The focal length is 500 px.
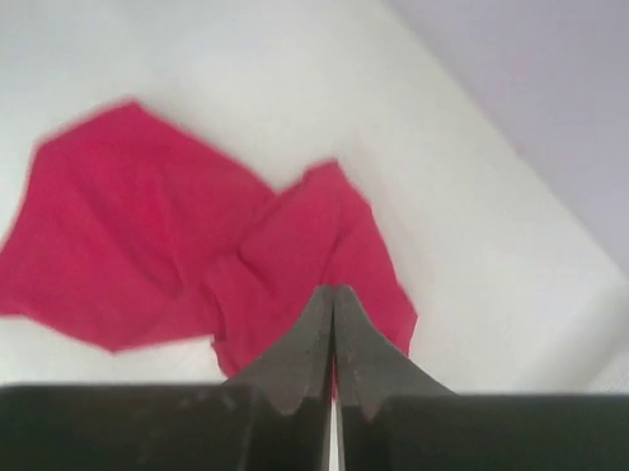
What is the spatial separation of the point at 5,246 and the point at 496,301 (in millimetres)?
502

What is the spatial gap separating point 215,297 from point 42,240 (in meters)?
0.171

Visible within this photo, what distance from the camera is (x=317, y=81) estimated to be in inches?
22.37

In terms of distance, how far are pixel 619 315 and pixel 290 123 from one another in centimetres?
44.2

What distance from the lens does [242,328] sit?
48.9 centimetres

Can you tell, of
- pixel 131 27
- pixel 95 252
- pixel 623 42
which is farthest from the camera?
pixel 131 27

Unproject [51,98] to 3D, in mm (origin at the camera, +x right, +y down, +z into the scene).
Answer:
(-266, -139, 514)

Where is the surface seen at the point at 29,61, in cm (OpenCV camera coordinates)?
(-29.0, -17.8, 52.0)

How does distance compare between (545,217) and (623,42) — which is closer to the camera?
(623,42)

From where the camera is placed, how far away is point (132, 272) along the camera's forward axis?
48.5 cm

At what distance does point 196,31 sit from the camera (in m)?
0.557

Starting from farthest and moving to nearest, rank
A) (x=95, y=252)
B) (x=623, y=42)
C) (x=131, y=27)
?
(x=131, y=27) → (x=95, y=252) → (x=623, y=42)

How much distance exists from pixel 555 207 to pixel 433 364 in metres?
0.239

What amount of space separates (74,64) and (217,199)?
0.680 ft

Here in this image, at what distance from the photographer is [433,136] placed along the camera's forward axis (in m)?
0.578

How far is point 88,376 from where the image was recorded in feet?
1.515

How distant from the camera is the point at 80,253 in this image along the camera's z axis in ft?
1.580

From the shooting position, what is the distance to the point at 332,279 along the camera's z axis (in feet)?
1.682

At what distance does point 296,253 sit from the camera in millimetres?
511

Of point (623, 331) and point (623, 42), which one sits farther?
point (623, 331)

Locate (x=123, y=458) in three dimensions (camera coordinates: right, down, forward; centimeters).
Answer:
(-1.2, 1.4, 3.1)

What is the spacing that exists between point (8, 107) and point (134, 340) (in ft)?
0.873

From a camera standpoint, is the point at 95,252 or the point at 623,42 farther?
the point at 95,252
